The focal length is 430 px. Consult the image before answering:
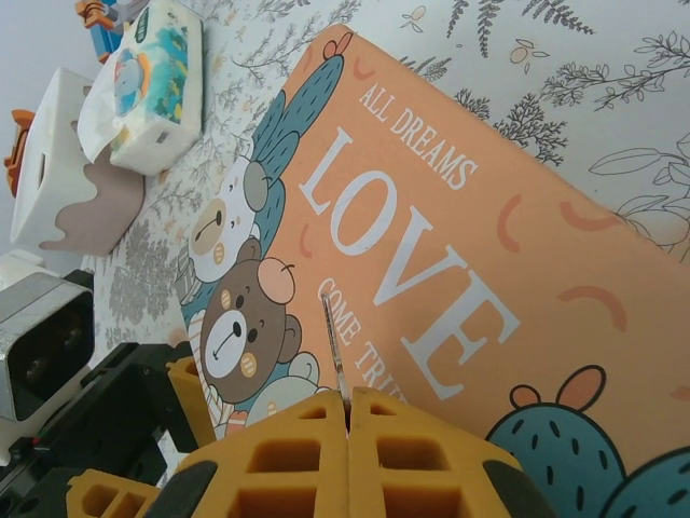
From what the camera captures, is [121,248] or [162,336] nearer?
[162,336]

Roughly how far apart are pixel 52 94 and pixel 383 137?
47.8 centimetres

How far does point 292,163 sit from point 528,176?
83 mm

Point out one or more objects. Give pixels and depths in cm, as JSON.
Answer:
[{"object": "thin silver key", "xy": [332, 345], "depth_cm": 11.4}]

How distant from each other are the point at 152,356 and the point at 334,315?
13.9cm

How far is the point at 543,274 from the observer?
0.087 m

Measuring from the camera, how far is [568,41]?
165 millimetres

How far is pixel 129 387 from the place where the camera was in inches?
8.34

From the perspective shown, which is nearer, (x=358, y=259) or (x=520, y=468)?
(x=520, y=468)

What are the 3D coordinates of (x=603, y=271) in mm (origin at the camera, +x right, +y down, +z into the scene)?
(49, 3, 80)

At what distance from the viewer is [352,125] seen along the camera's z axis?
13.3 centimetres

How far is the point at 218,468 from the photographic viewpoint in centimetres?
6.3

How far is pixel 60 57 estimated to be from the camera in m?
0.575

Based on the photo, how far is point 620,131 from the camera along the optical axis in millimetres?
145

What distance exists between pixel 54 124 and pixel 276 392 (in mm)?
418

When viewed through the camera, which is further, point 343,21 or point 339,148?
point 343,21

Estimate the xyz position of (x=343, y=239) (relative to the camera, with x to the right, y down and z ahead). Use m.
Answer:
(-0.001, -0.006, 0.127)

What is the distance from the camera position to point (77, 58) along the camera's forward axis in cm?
58.8
